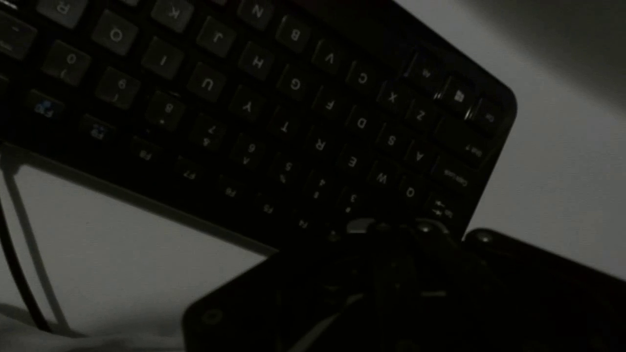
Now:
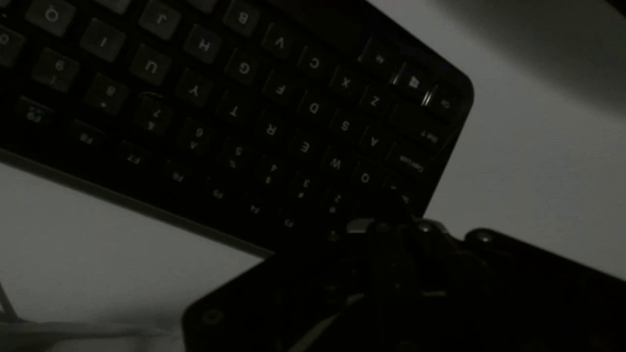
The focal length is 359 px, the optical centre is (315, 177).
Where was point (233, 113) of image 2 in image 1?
[282, 127]
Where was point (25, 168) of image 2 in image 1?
[82, 182]
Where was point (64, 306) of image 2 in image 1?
[113, 318]
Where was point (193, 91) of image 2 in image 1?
[246, 106]
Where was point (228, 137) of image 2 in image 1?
[278, 151]
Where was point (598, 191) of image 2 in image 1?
out of view
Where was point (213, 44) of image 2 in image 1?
[267, 61]
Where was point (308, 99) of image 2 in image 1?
[356, 113]
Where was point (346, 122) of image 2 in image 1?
[392, 137]
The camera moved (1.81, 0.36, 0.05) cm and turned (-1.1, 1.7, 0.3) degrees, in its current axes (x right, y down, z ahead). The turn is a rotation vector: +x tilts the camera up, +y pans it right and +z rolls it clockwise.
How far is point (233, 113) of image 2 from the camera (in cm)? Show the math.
In image 1: (282, 127)
Lens distortion: small
Without the rotation = (282, 127) rotated by (1.1, -1.7, -0.3) degrees = (271, 120)
Disparity in x = 271 − 233 = 38 px
Pixels from centre = 271 − 315 = -44 px
Depth = (focal length × move right − pixels from centre × move ahead) ÷ disparity = (359 × 1.81 − (-44) × 0.05) ÷ 38 = (649.79 − (-2.2)) ÷ 38 = 651.99 ÷ 38 = 17.2 cm
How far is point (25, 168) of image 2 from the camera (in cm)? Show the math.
In image 1: (82, 182)
Lens distortion: small
Without the rotation = (82, 182) rotated by (1.1, -1.7, -0.3) degrees = (67, 176)
Disparity in x = 67 − 25 = 42 px
Pixels from centre = 67 − 315 = -248 px
Depth = (focal length × move right − pixels from centre × move ahead) ÷ disparity = (359 × 1.81 − (-248) × 0.05) ÷ 42 = (649.79 − (-12.4)) ÷ 42 = 662.19 ÷ 42 = 15.8 cm
